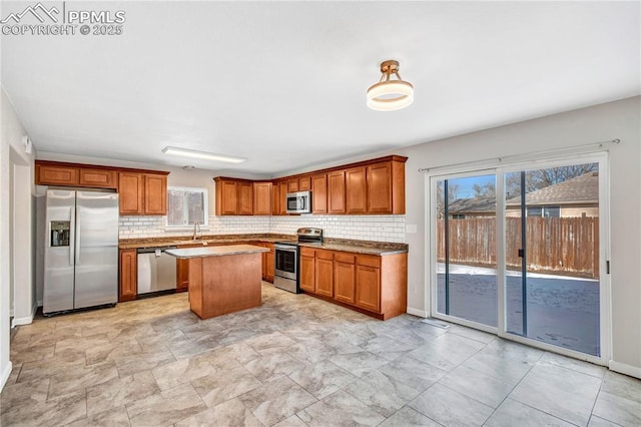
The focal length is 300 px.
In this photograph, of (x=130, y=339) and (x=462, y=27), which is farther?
(x=130, y=339)

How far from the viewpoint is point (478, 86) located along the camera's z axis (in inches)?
98.7

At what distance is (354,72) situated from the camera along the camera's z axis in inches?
89.4

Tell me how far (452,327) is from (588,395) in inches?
61.4

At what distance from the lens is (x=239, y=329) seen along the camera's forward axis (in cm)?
383

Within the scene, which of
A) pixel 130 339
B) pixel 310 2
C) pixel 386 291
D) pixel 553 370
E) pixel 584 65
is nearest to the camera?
pixel 310 2

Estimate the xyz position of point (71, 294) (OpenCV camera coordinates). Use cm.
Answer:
(-369, 119, 448)

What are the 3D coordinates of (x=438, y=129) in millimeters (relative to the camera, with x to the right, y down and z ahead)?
(1445, -1027, 3713)

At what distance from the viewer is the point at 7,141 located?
2.72 meters

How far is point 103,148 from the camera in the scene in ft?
15.3

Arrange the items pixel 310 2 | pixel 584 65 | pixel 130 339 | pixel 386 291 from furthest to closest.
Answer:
pixel 386 291, pixel 130 339, pixel 584 65, pixel 310 2

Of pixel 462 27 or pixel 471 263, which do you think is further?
pixel 471 263

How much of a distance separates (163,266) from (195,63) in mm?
4371

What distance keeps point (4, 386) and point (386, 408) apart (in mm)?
3133

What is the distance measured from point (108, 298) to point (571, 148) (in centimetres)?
644

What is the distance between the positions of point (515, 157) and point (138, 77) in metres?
3.82

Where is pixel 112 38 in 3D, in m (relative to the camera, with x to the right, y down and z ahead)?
(-1.26, -1.06, 1.83)

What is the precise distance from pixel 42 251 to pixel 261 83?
461 cm

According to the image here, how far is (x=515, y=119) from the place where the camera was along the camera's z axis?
3.31 meters

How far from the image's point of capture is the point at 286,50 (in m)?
1.97

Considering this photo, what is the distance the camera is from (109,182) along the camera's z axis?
16.9 feet

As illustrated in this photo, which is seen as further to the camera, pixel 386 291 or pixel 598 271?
pixel 386 291

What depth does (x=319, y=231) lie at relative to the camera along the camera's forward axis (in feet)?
20.4
